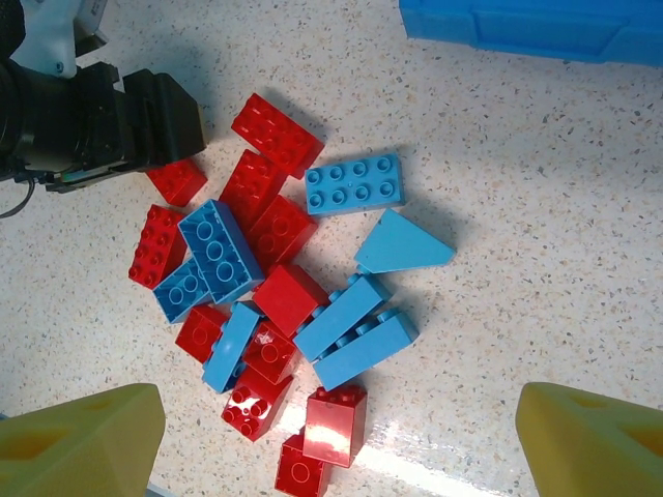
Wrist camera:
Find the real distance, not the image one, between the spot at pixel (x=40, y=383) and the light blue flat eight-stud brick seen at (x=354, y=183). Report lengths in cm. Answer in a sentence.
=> The spot at pixel (x=40, y=383) and the light blue flat eight-stud brick seen at (x=354, y=183) sit about 35.3 cm from each other.
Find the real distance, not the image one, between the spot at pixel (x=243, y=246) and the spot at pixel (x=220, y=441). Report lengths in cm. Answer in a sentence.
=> The spot at pixel (x=243, y=246) and the spot at pixel (x=220, y=441) sit about 15.9 cm from each other.
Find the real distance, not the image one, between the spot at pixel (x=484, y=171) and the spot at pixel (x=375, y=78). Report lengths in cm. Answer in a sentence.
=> The spot at pixel (x=484, y=171) and the spot at pixel (x=375, y=78) sit about 10.1 cm from each other.
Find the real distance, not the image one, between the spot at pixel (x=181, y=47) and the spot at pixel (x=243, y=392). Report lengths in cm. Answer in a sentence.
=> The spot at pixel (x=181, y=47) and the spot at pixel (x=243, y=392) sit about 28.9 cm from each other.
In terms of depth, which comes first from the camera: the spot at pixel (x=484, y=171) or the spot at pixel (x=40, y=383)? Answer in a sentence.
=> Between the spot at pixel (x=484, y=171) and the spot at pixel (x=40, y=383), the one more in the foreground is the spot at pixel (x=484, y=171).
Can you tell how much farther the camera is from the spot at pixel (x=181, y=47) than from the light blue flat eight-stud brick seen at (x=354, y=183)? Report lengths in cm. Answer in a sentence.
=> Along the optical axis, the spot at pixel (x=181, y=47) lies beyond the light blue flat eight-stud brick seen at (x=354, y=183) by 7.7 cm.
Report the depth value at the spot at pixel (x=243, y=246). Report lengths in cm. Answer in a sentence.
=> The distance between the camera and the spot at pixel (x=243, y=246) comes out to 26.9 cm.
